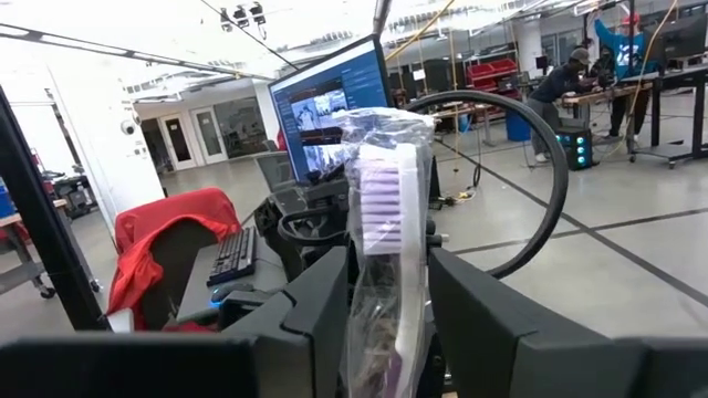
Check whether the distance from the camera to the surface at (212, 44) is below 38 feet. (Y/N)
Y.
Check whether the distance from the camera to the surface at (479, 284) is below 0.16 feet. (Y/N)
N.
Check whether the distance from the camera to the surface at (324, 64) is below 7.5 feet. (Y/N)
Y.
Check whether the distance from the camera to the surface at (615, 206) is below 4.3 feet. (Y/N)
N.
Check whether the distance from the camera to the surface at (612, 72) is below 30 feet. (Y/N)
Y.
